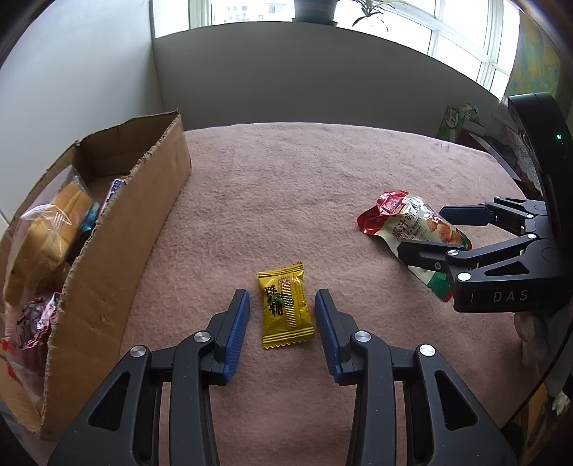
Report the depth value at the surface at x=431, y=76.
525 millimetres
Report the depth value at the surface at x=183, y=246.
149 millimetres
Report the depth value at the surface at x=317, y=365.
103 millimetres
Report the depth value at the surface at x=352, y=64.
524 millimetres
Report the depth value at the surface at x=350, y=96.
621 millimetres
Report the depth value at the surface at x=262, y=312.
122 millimetres
